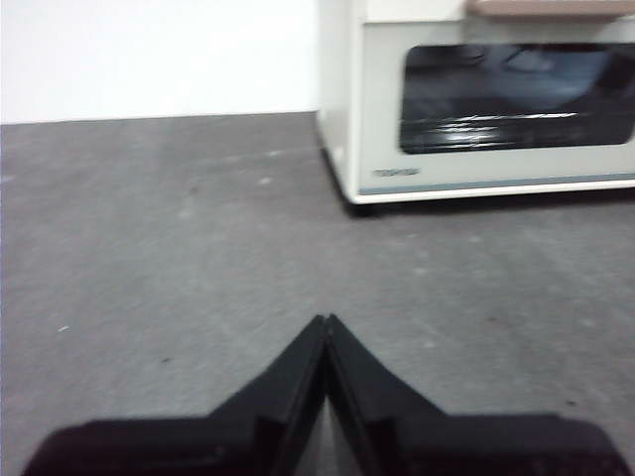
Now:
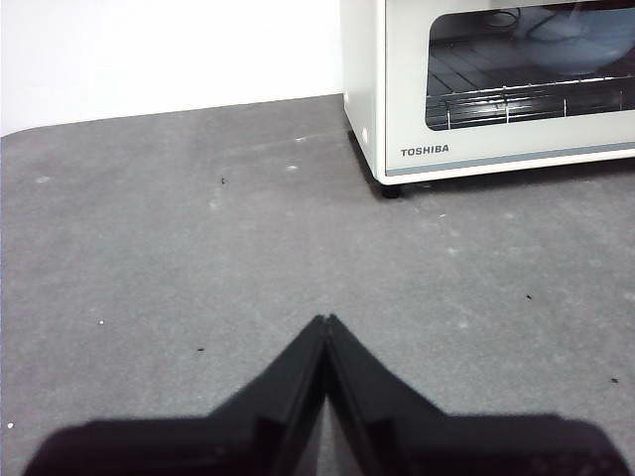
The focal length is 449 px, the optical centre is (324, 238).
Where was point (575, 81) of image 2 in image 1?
[541, 115]
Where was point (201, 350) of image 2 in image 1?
[167, 361]
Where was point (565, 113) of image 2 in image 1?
[529, 145]
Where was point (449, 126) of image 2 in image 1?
[422, 150]
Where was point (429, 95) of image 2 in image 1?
[403, 119]
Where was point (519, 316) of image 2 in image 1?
[482, 337]
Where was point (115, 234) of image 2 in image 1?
[79, 239]
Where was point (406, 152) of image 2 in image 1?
[379, 172]
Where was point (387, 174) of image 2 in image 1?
[360, 193]
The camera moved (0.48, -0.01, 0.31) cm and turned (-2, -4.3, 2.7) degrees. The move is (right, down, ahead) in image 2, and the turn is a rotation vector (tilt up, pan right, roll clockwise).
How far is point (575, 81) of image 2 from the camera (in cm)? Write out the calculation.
Match in image 1: (541, 115)
Lens distortion: small
Corrected for the turn = (541, 115) rotated by (2, 4.3, -2.7) degrees = (580, 81)
Shift in x = 580 - 575 = 5 px, too small to triangulate
Depth ≈ 36.8 cm
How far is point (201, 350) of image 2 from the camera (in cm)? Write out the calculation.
Match in image 1: (167, 361)
Lens distortion: small
Corrected for the turn = (167, 361) rotated by (2, 4.3, -2.7) degrees = (210, 348)
Shift in x = 210 - 201 = 9 px, too small to triangulate
Depth ≈ 28.6 cm
